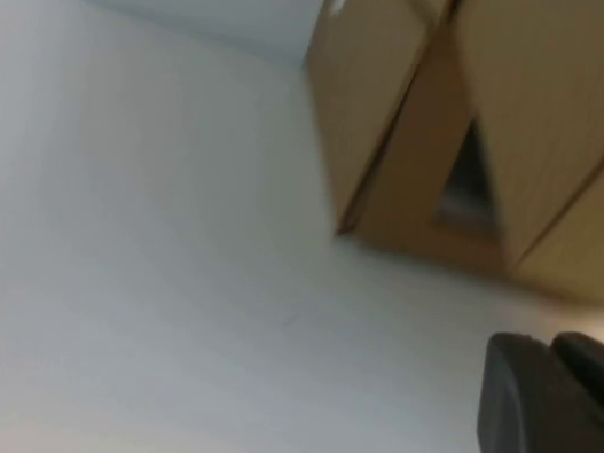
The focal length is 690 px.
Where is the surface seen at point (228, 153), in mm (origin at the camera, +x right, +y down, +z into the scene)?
(-54, -54, 513)

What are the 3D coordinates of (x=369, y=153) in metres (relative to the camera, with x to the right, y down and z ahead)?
(0.041, -0.045, 0.425)

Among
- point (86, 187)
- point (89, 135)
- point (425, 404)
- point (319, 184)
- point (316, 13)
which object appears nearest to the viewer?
point (425, 404)

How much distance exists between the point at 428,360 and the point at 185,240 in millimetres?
154

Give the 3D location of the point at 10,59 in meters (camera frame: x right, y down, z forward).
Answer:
(-0.215, -0.124, 0.511)

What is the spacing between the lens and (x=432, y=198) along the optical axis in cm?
43.3

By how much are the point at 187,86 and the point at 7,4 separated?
6.87 inches

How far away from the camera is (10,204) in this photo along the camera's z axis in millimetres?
369

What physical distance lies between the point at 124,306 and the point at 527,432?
276 mm

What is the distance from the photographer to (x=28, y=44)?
0.546 metres

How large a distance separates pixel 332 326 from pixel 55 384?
15.7cm

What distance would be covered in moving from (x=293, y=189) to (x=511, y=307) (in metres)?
0.170

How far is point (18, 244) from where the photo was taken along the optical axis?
1.133 ft

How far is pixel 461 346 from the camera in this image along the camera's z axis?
0.414 meters

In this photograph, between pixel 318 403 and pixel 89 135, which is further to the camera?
pixel 89 135

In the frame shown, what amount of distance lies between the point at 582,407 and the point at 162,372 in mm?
244

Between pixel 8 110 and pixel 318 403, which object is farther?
pixel 8 110

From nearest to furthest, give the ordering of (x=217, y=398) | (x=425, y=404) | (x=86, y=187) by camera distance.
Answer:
(x=217, y=398)
(x=425, y=404)
(x=86, y=187)

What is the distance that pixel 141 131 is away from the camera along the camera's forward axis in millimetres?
493

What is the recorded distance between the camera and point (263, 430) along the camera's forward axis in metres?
0.305

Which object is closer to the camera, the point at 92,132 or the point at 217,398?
the point at 217,398

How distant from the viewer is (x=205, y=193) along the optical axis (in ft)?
1.487

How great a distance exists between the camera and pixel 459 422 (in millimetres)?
353
